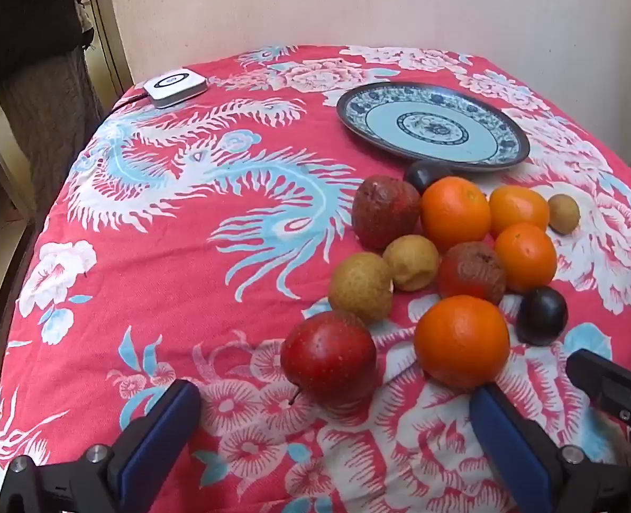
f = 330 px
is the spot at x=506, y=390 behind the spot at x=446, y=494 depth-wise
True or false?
true

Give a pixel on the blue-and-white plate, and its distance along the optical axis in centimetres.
x=433, y=127, 22.6 cm

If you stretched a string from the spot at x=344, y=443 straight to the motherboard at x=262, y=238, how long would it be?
This photo doesn't show any motherboard.

